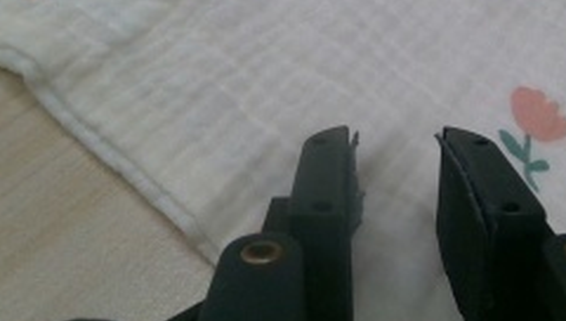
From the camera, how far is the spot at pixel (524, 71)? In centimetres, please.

12.4

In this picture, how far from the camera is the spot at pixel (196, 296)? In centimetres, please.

10.2

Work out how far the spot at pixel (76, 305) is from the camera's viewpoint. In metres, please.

0.100

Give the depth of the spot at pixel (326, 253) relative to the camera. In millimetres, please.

72

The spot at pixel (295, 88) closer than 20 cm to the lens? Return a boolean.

True

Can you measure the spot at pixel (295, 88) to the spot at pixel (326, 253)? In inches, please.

1.8

